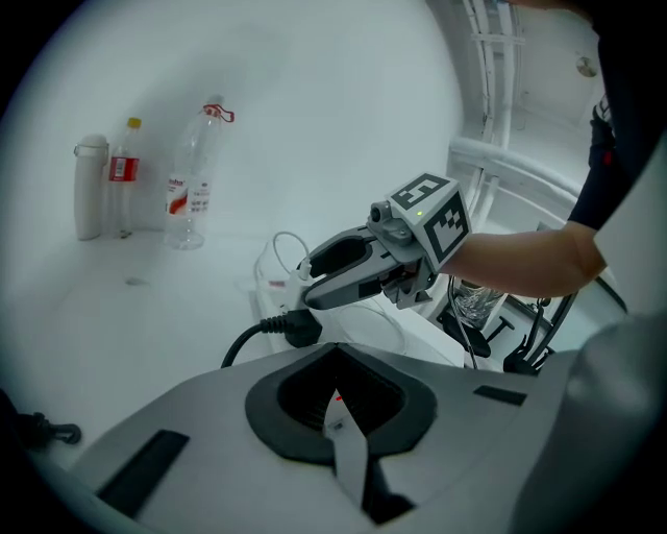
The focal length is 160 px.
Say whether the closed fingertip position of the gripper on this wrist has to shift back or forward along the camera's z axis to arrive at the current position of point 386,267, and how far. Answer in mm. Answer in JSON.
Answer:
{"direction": "forward", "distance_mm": 34}

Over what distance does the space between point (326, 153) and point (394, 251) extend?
0.508 metres

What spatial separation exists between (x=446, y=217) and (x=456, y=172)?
2190 mm

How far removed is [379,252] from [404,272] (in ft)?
0.132

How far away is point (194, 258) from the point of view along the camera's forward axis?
25.2 cm

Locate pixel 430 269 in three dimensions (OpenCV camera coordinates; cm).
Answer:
(10.6, 0.4, 15.7)

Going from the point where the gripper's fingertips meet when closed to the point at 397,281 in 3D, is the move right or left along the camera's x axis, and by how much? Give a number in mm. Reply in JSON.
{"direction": "right", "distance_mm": 64}

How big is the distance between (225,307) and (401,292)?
241mm

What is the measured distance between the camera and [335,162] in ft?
1.694

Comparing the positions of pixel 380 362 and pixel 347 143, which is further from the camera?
pixel 347 143

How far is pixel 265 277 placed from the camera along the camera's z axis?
0.997 feet

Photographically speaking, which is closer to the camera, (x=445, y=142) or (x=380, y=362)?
(x=380, y=362)

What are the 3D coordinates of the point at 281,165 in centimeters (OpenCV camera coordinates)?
(-15.6, -29.8, 40.7)

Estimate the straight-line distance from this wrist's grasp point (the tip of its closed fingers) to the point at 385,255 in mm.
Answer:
90

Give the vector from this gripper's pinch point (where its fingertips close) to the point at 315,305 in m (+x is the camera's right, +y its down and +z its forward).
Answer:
(-0.028, -0.013, 0.046)

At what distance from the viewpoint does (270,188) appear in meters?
0.422

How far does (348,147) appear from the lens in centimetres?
51.8

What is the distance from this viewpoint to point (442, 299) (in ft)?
4.956

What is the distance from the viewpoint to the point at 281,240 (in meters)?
0.535

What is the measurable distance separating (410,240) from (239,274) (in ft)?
0.957

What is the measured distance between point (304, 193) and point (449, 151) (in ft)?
5.685

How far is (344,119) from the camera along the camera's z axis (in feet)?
1.447

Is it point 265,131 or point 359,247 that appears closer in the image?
point 359,247

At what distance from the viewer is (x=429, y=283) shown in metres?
0.172

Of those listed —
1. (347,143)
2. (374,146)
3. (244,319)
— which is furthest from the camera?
(374,146)

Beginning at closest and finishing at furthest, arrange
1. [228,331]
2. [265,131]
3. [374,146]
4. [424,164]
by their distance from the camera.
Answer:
[228,331], [265,131], [374,146], [424,164]

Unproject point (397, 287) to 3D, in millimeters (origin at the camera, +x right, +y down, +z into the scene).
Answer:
(73, 25, 174)
